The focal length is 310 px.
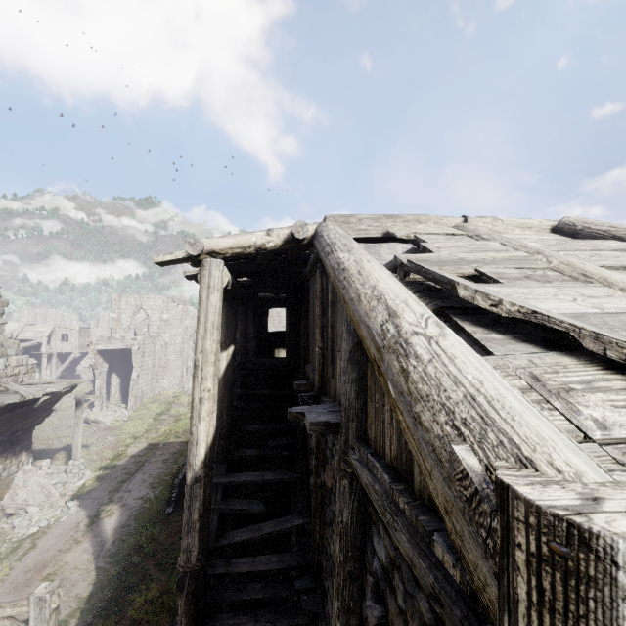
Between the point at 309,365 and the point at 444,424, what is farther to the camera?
the point at 309,365

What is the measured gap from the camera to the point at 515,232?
5.81 metres

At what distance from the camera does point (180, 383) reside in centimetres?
3444

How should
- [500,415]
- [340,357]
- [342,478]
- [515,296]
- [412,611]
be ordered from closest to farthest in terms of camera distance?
[500,415] < [412,611] < [515,296] < [342,478] < [340,357]

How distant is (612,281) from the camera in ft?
10.3

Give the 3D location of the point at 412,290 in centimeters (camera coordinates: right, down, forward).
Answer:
(87, -20, 275)

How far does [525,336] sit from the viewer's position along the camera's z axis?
6.84 ft

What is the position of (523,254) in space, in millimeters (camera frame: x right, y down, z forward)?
(2773, -766, 4117)

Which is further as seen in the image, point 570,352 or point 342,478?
point 342,478

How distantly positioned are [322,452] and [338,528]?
2178mm

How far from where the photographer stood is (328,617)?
4105 mm

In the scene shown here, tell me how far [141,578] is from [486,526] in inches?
591

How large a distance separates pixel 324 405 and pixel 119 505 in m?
16.5

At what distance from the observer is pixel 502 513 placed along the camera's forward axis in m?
0.92

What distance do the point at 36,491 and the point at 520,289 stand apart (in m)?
21.3

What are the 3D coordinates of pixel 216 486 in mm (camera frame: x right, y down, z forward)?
(-2141, 3859, 6957)

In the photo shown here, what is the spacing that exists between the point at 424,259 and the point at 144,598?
537 inches

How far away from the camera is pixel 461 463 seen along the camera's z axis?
113 cm

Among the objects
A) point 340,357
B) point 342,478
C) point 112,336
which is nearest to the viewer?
point 342,478

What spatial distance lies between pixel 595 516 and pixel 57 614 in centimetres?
821

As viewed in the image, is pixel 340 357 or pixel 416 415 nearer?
pixel 416 415

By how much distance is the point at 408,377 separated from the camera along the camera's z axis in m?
1.69

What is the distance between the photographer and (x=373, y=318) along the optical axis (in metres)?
2.37
